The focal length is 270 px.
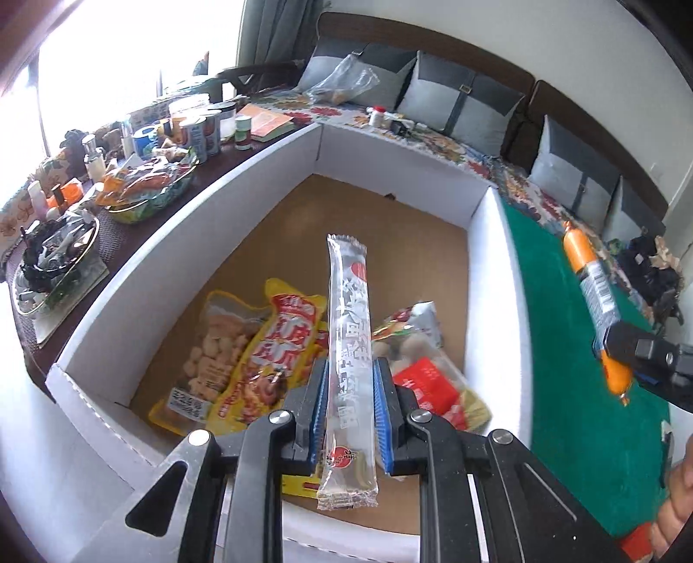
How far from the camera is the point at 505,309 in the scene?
0.728ft

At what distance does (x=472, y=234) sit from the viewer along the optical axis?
1.286 feet

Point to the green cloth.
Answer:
[576,390]

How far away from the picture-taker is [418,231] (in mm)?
390

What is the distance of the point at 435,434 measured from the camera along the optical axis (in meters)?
0.070

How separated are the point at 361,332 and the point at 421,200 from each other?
1.189 ft

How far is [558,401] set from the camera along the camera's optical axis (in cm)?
25.6

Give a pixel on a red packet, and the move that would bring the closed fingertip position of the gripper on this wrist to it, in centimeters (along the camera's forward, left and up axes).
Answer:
[427,386], offset (6.3, -6.0, -3.3)

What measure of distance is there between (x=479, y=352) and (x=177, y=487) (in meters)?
0.269

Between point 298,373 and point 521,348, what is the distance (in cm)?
17.7

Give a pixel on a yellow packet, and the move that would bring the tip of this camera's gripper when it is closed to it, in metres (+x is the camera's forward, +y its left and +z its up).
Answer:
(277, 347), offset (0.076, 0.057, -0.004)

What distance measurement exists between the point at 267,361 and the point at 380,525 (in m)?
0.167

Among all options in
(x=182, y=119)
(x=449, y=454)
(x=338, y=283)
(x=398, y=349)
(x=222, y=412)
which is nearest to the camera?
(x=449, y=454)

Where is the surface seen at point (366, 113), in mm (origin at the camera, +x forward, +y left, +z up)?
(1015, -74, 849)

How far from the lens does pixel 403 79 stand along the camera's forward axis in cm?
100.1

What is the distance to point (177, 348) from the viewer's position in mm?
210

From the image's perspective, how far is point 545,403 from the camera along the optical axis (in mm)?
252

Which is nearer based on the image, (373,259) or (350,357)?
(350,357)

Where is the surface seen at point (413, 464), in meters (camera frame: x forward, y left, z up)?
(0.067, -0.019, -0.049)

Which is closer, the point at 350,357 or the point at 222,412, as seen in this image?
the point at 350,357

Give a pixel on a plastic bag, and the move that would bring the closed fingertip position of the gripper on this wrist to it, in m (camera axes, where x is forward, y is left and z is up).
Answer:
(342, 80), offset (0.861, 0.035, 1.100)

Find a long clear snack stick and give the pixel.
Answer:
(349, 347)
